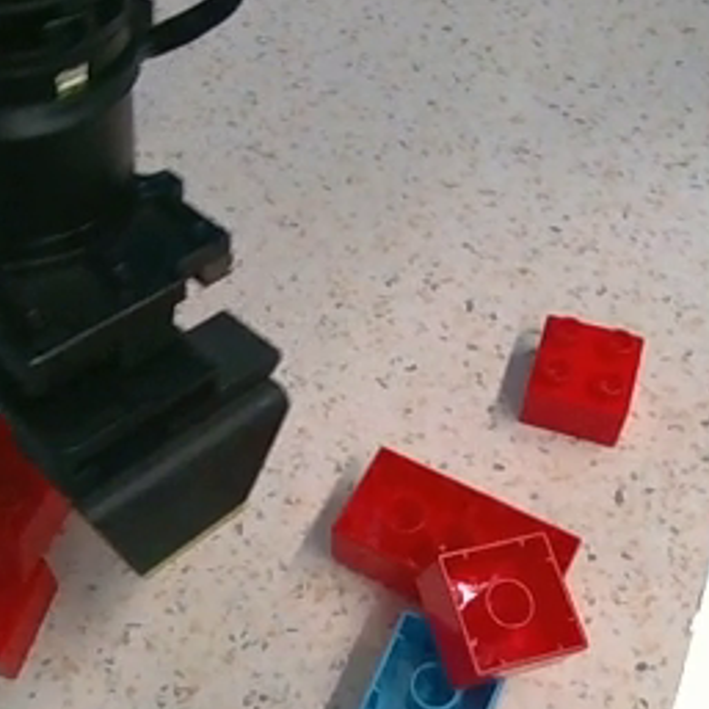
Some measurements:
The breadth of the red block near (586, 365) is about 3.1 centimeters.
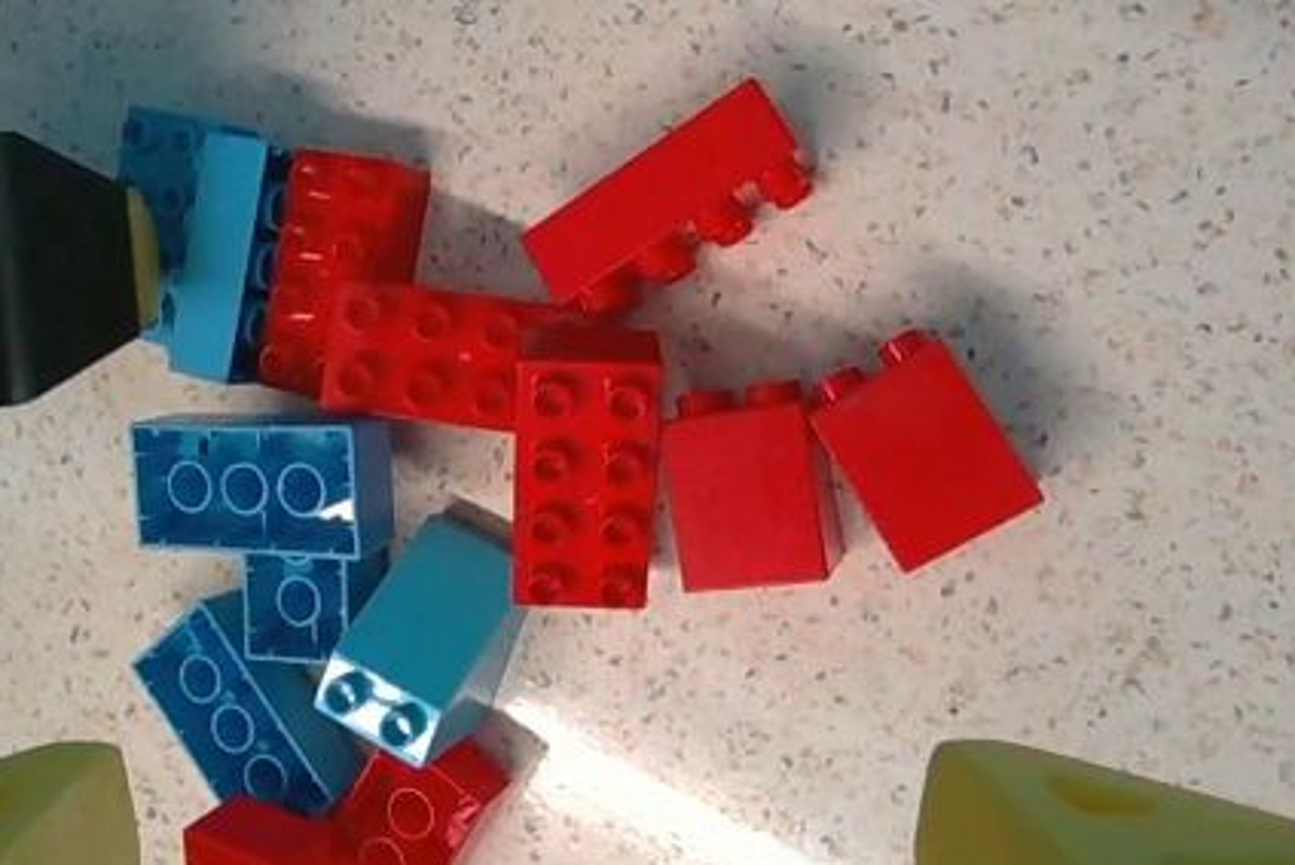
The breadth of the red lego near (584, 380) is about 3.1 centimeters.
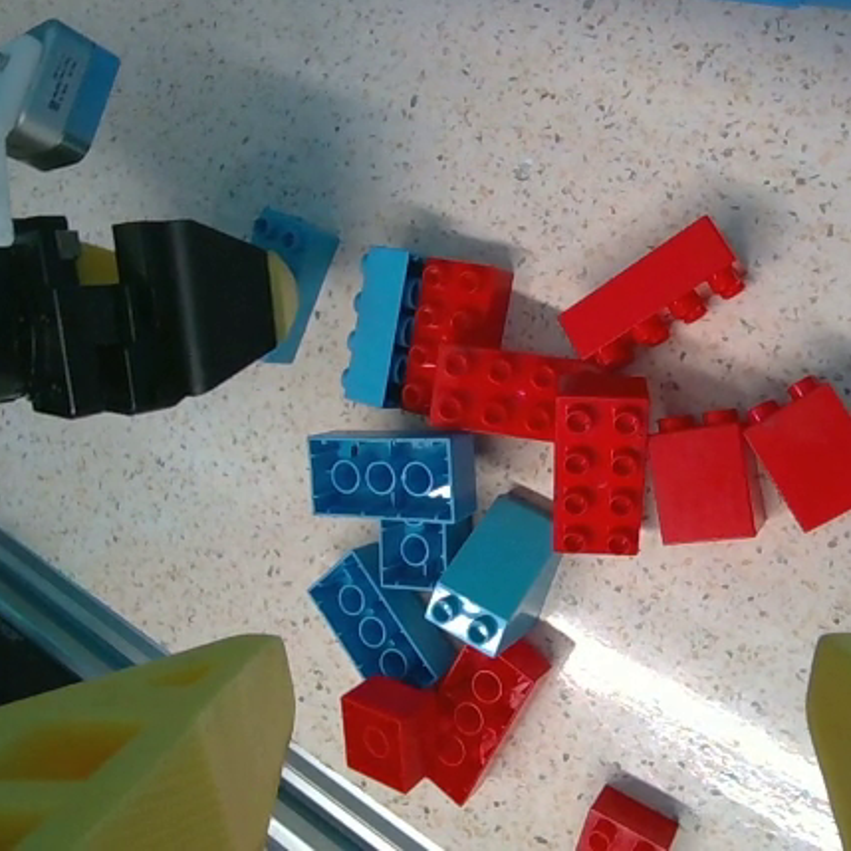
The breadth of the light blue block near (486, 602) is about 3.8 centimeters.
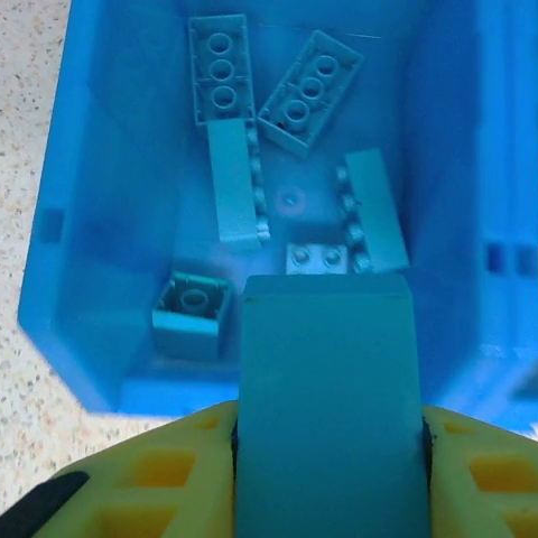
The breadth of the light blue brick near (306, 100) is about 3.3 centimeters.
